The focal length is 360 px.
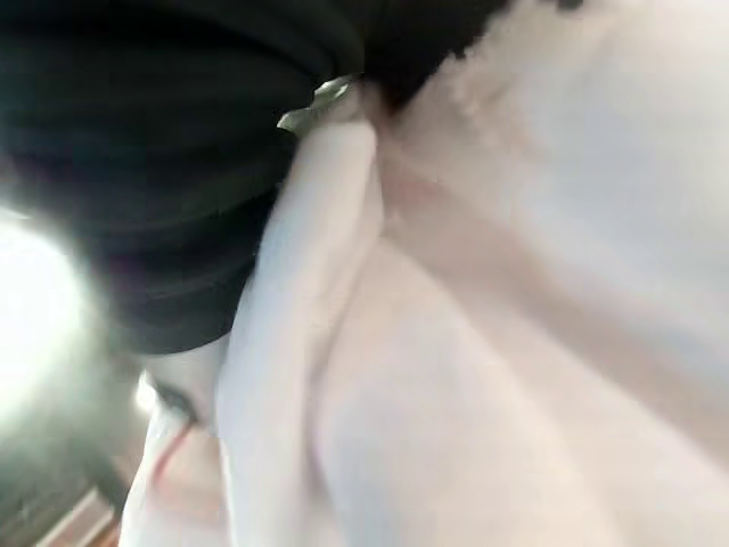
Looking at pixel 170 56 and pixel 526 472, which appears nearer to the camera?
pixel 170 56

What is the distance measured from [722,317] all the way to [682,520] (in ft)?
0.164

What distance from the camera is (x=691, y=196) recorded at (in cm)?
8.2

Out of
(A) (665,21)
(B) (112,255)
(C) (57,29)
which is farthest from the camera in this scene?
(A) (665,21)

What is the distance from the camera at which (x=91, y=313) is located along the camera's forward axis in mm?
78

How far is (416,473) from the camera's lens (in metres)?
0.066

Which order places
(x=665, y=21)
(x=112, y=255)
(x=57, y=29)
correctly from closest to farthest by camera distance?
(x=57, y=29) < (x=112, y=255) < (x=665, y=21)

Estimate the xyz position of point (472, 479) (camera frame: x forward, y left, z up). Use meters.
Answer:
(0.079, -0.027, -0.041)

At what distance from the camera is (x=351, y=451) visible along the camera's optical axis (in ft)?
0.224

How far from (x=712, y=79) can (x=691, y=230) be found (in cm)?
5.4

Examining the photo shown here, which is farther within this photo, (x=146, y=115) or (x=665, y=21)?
(x=665, y=21)

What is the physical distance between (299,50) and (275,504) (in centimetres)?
8.2

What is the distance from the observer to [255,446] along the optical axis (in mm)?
72

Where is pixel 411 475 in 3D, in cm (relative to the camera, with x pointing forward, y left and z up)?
(6.6, -1.2, -3.4)

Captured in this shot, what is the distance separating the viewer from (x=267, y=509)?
0.071 metres

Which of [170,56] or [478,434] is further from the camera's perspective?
[478,434]

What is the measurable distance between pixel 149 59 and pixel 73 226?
33mm

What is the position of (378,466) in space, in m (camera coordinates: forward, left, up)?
(0.067, -0.006, -0.033)

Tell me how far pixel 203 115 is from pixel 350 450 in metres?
0.063

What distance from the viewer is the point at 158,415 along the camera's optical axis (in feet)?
0.296

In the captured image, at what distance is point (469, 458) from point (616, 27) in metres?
0.128

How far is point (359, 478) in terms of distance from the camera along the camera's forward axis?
6.8 centimetres

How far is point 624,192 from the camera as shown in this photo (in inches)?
3.28
